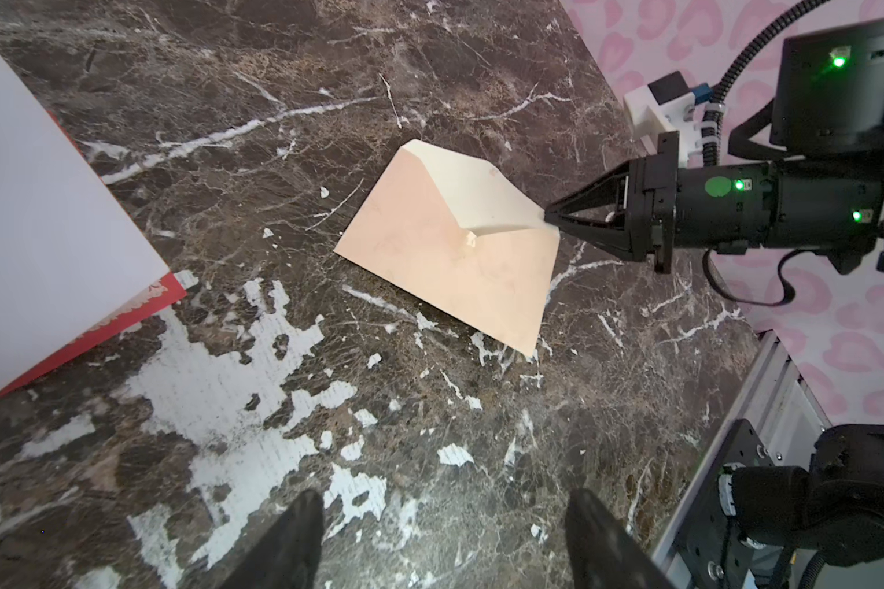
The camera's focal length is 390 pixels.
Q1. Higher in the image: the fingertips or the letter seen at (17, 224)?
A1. the letter seen at (17, 224)

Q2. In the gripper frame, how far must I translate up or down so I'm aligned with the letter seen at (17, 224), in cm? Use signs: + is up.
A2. 3

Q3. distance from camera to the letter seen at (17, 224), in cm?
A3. 18

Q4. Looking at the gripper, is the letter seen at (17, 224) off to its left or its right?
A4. left

